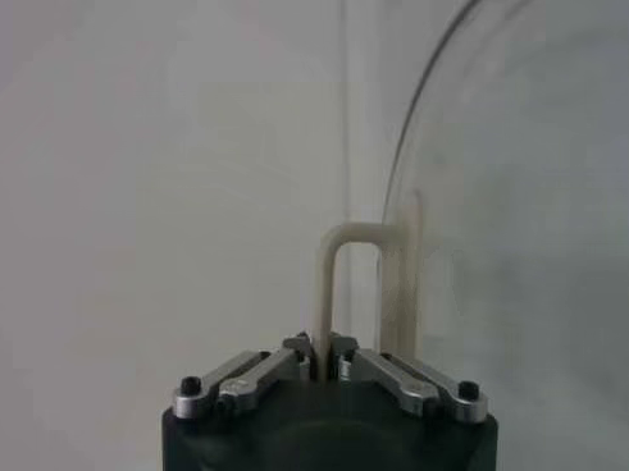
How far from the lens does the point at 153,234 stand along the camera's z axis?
0.55 metres

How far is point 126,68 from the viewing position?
538 millimetres

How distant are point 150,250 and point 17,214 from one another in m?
0.17

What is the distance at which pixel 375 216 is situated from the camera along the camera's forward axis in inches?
18.51

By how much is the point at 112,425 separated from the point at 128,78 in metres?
0.46

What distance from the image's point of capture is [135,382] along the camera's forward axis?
0.55m

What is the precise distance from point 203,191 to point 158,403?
0.943 feet

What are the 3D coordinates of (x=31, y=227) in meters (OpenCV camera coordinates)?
(-0.365, -0.011, 0.527)

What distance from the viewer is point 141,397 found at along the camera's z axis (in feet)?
1.79

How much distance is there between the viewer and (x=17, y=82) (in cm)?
52.3

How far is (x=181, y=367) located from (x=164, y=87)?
0.37 m

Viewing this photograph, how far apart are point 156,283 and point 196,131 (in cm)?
20.7

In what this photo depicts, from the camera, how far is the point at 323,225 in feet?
1.88

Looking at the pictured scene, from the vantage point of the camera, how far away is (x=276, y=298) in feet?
1.86

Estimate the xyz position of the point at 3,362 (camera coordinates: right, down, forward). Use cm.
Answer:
(-40.2, 16.4, 52.5)

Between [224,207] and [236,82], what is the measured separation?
167 millimetres

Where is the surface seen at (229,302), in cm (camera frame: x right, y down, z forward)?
(-11.3, 9.0, 56.0)

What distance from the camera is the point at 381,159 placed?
44.8 cm
